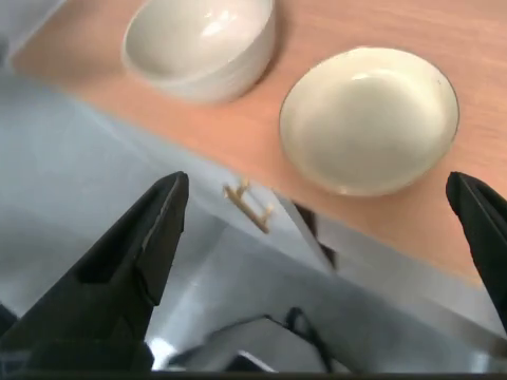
<question>Which object, the bowl at [198, 45] or the shallow cream plate at [370, 112], has more distance to the camera? Format: JSON</question>
<answer>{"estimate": "bowl"}</answer>
<question>How broad is the shallow cream plate at [370, 112] in m? Format: JSON</question>
<answer>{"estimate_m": 0.148}</answer>
